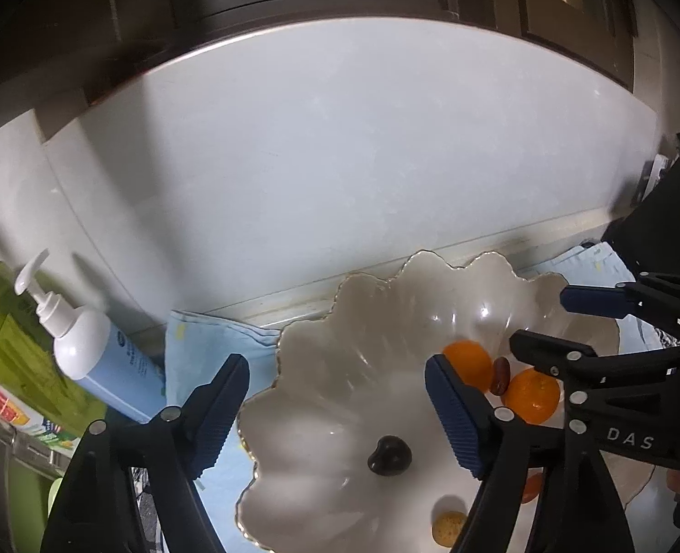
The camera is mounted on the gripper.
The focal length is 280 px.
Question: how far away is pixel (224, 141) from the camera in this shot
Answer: 13.6 centimetres.

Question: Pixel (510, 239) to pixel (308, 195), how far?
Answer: 21.1 centimetres.

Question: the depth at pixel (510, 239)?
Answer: 25.1 centimetres.

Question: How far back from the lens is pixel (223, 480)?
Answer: 16.4 centimetres.

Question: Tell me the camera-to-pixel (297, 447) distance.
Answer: 15.7 centimetres.

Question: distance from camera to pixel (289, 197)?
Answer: 17.2 centimetres.

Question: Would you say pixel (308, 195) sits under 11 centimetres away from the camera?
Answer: No.

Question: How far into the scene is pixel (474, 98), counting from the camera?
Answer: 14.8 centimetres.

